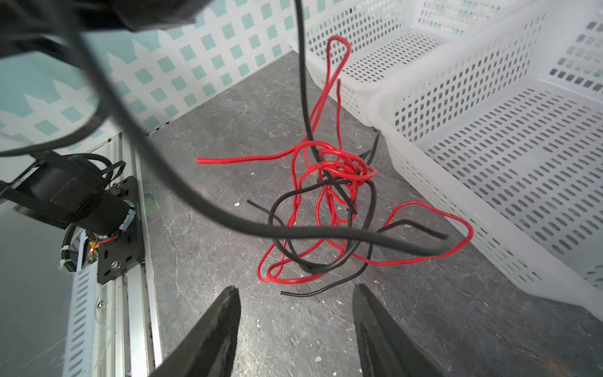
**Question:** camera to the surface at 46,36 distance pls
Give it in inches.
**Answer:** 3.1 in

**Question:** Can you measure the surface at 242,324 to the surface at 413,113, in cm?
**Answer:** 33.6 cm

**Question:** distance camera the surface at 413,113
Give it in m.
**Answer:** 0.289 m

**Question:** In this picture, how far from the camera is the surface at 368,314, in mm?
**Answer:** 77 mm

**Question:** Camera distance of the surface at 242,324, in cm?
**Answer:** 25.3 cm

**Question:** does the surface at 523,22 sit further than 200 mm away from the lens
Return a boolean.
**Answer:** true

